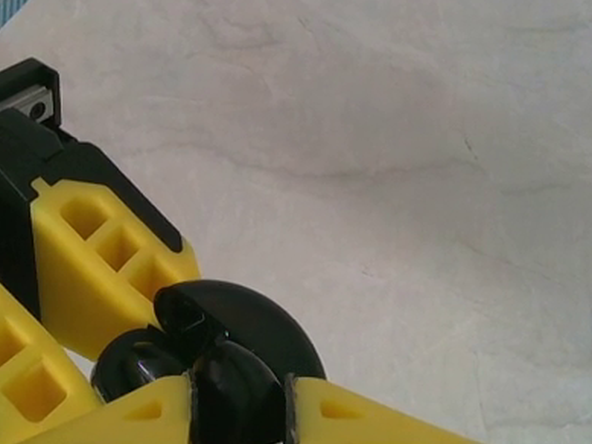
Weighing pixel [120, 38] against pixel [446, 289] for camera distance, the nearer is pixel [446, 289].
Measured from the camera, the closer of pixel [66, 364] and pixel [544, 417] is pixel [66, 364].
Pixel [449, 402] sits 0.358 m from the camera.
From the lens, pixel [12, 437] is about 0.109 m away.
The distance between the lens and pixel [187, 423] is 0.075 m.
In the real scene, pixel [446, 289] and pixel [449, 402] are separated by 0.068 m, point to point.
